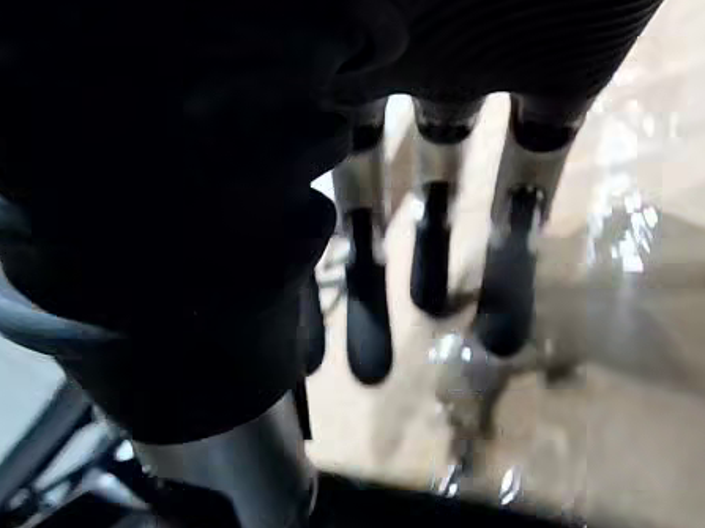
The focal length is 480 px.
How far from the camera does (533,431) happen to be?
13.5 centimetres

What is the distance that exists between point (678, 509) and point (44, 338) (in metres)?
0.14

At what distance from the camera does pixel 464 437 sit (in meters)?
0.15

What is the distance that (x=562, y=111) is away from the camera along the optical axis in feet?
0.33

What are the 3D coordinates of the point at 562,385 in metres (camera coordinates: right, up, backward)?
(0.062, -0.036, -0.137)

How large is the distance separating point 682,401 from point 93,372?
0.413 ft

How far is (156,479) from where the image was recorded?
83 mm

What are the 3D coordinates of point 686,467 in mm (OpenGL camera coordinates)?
(76, -46, -104)

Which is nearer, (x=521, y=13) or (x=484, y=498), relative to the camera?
(x=521, y=13)

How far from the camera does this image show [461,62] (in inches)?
3.18

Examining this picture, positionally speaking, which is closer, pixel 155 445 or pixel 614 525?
pixel 155 445

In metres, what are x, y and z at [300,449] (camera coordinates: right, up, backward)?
(-0.010, -0.037, -0.093)

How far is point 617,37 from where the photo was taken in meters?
0.08

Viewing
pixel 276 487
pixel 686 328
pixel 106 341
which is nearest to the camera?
pixel 106 341

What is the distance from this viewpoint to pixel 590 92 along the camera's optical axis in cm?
9.2

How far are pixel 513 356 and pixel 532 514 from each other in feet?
0.19

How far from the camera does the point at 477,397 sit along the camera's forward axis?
0.16 m

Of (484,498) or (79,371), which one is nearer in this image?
(79,371)

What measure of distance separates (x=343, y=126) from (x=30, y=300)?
4.7 centimetres

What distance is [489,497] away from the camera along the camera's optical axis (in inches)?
5.15

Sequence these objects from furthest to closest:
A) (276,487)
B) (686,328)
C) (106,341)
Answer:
(686,328) → (276,487) → (106,341)
